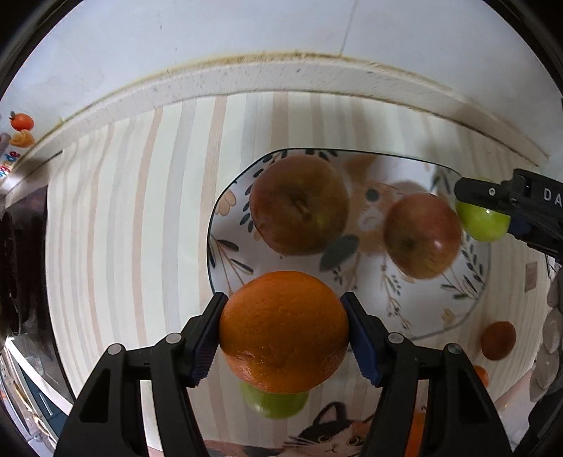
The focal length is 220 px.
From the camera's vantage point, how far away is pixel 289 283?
0.095 m

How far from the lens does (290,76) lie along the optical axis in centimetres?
17.2

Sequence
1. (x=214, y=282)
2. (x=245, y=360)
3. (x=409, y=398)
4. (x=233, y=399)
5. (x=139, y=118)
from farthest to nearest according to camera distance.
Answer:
(x=139, y=118) → (x=233, y=399) → (x=214, y=282) → (x=245, y=360) → (x=409, y=398)

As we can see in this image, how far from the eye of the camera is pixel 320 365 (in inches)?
3.17

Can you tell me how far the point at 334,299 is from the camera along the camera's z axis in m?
0.094

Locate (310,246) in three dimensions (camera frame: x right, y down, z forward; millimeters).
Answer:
(16, 5, 126)

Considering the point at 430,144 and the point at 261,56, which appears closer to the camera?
the point at 261,56

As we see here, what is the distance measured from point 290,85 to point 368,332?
0.750ft

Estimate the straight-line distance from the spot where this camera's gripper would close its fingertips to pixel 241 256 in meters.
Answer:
0.053

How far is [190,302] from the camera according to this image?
17.7 cm

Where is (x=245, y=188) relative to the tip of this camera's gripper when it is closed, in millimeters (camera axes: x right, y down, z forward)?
(-29, -73, 31)

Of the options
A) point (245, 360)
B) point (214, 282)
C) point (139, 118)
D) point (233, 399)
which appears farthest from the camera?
point (139, 118)

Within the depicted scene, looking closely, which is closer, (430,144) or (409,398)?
(409,398)

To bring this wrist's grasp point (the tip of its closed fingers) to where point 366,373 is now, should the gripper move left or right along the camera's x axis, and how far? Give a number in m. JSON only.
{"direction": "right", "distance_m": 0.032}

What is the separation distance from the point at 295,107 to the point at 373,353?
0.218 meters

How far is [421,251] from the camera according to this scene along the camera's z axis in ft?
0.399

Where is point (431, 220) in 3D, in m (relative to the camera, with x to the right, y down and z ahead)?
(0.097, -0.012, 0.117)

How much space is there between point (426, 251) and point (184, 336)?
0.145m

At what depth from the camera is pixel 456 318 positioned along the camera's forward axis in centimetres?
15.2

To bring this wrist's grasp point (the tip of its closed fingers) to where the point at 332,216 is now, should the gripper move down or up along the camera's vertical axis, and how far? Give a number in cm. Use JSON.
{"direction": "up", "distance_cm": 4.7}

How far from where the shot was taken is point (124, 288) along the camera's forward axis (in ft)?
0.580

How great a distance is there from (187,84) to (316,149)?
0.155 m

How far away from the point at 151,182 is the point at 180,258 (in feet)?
0.283

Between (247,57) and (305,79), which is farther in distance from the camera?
(305,79)

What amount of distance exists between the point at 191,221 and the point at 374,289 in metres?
0.172

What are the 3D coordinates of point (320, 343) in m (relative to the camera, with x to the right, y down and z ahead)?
(0.015, 0.043, 0.081)

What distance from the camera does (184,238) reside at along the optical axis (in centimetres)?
18.1
